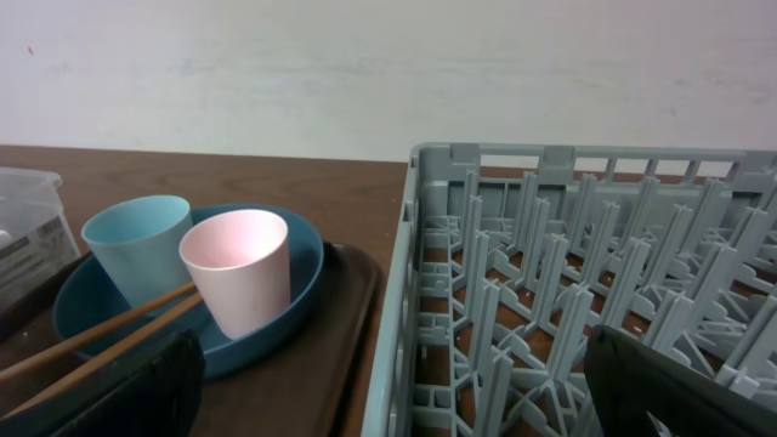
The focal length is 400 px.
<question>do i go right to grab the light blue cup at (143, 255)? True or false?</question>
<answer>False</answer>
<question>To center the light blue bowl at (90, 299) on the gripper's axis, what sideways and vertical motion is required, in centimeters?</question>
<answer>Left: 23.8 cm and down: 11.9 cm</answer>
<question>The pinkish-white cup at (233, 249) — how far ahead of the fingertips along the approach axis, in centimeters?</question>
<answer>20.3 cm</answer>
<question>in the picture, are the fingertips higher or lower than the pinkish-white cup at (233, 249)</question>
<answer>Lower</answer>
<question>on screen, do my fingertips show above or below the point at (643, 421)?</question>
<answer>Above</answer>
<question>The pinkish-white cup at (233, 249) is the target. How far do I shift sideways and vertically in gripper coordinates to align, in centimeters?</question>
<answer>Left: 12.3 cm and down: 8.4 cm</answer>
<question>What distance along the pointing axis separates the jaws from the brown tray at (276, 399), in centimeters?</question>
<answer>12.0 cm</answer>
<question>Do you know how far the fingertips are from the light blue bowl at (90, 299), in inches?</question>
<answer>12.7 in</answer>
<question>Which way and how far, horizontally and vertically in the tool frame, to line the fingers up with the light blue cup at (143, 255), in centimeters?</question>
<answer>Left: 17.7 cm and down: 7.3 cm</answer>
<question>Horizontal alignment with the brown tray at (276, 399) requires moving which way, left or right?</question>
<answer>Left</answer>
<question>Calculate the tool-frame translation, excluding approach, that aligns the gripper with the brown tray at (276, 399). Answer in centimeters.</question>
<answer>Left: 7.5 cm and down: 15.5 cm</answer>
